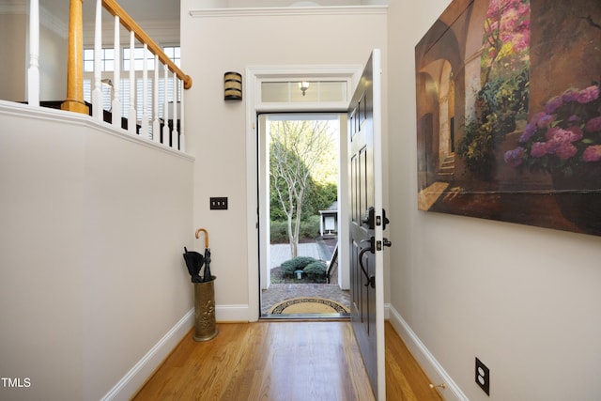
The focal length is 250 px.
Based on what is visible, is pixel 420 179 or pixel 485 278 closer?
pixel 485 278

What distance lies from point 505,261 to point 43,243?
197 cm

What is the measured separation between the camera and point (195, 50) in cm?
242

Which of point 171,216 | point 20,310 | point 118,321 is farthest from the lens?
point 171,216

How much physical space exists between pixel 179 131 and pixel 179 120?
17cm

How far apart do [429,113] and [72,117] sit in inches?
73.5

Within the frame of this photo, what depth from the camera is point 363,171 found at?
1726 mm

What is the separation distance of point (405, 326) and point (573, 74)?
187 centimetres

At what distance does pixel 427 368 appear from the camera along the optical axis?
5.31 feet

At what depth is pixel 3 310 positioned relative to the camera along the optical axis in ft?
3.50

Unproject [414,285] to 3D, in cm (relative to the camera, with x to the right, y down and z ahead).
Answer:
(84, 63, 186)

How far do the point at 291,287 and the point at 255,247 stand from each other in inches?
50.8

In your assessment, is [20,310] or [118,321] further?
[118,321]

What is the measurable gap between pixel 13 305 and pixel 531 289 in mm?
2071

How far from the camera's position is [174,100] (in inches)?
86.6

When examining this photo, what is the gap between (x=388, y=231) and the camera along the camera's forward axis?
2373 millimetres

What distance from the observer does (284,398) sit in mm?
1490

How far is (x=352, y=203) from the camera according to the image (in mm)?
2189

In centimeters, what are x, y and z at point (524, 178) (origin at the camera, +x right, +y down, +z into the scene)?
(79, -8, 89)

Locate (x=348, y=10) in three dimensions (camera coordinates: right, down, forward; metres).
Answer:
(0.46, -1.80, 2.40)

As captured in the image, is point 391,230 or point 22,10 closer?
point 391,230

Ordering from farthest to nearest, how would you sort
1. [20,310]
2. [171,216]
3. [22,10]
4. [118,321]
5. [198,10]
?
[22,10], [198,10], [171,216], [118,321], [20,310]

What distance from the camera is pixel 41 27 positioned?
9.86 feet
